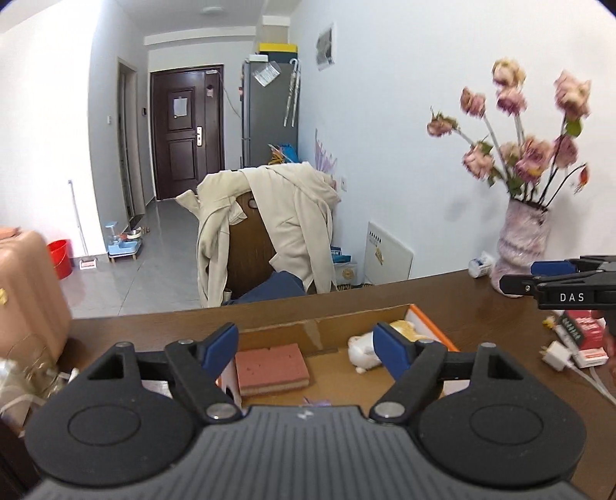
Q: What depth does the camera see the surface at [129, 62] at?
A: approximately 2.42 meters
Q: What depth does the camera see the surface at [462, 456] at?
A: approximately 0.04 meters
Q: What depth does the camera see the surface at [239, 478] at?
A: approximately 0.04 meters
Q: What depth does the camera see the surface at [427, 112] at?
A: approximately 0.94 meters
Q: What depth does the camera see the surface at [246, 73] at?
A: approximately 2.31 meters
